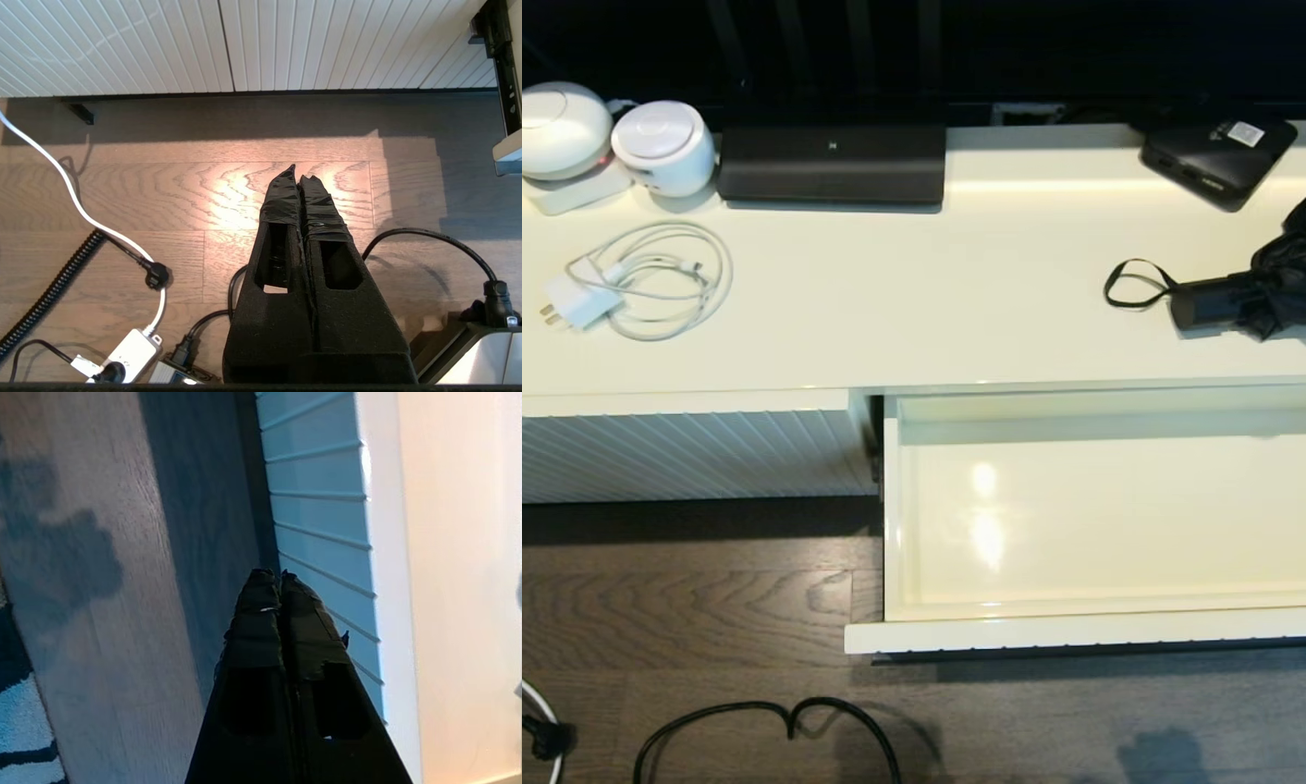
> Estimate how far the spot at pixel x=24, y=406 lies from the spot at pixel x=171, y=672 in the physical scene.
Around 14.2 in.
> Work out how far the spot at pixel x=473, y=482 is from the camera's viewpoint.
Around 13.7 in.
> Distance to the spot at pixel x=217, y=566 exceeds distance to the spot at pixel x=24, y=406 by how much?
Around 3.7 in.
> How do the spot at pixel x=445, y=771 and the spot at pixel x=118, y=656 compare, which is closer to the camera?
The spot at pixel x=445, y=771.
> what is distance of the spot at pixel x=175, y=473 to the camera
Around 22.7 in.
